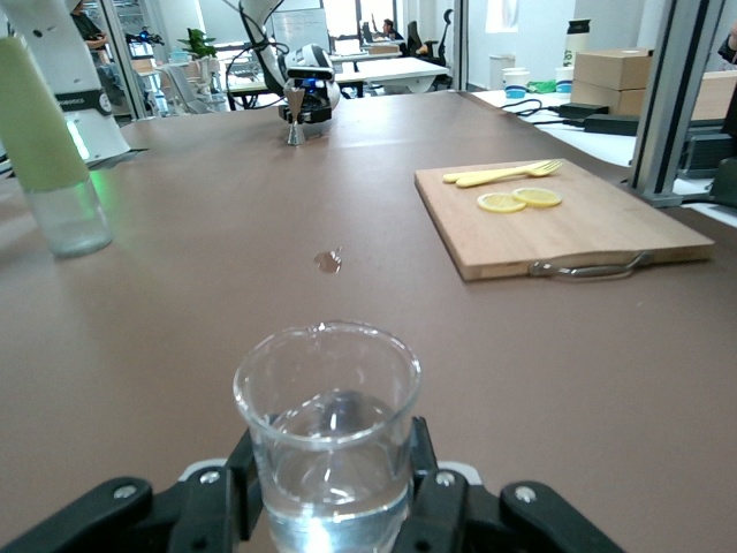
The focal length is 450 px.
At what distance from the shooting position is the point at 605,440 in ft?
0.814

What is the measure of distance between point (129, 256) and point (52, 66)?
64.4 cm

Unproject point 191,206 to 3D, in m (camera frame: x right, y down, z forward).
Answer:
(-0.273, -0.109, 0.675)

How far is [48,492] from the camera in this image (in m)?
0.246

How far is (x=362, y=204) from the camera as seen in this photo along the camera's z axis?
627mm

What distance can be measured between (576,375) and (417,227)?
283mm

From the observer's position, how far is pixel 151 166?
944mm

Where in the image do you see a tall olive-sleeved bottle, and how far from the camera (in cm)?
(47, 144), 48.7 cm

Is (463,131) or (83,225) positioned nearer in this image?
(83,225)

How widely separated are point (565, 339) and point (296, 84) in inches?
37.07

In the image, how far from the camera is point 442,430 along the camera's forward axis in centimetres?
26.4

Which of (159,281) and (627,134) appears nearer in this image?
(159,281)

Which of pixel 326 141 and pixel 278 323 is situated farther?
pixel 326 141

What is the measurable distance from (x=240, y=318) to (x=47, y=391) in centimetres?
14.6

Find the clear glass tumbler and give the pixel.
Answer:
(328, 426)

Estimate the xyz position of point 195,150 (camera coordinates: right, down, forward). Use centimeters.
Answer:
(-42.1, -30.6, 106.0)

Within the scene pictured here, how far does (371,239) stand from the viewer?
0.518 meters

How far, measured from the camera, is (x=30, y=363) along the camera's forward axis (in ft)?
1.157

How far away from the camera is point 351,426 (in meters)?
0.146
